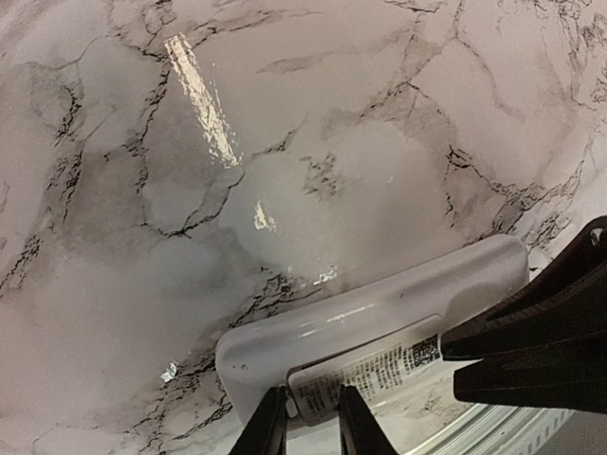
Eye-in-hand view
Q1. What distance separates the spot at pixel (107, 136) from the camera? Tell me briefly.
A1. The spot at pixel (107, 136) sits about 9.0 centimeters away.

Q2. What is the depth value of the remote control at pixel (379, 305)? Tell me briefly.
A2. Maybe 10.3 centimeters.

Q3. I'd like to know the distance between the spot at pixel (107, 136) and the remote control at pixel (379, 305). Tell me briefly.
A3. Roughly 10.8 centimeters in a straight line.

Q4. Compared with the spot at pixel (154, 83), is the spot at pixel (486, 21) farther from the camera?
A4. yep

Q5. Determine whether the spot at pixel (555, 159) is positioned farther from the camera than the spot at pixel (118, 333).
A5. yep

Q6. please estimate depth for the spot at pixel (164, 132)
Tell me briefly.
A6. 9.5 centimeters.

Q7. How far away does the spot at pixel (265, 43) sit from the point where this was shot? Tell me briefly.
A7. It's 9.9 centimeters away.

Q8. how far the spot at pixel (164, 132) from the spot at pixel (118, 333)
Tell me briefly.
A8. About 7.3 centimeters.

